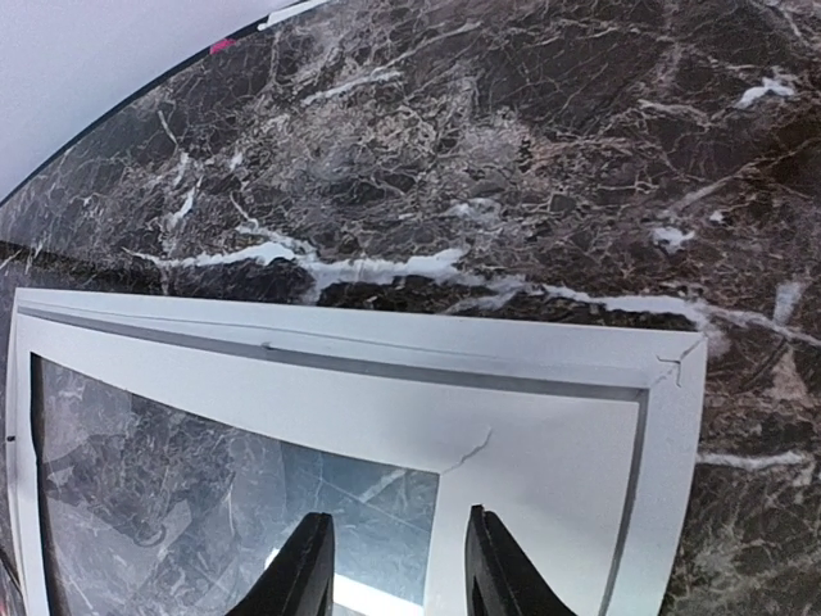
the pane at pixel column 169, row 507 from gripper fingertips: 14.7 cm
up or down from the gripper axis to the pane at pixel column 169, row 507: down
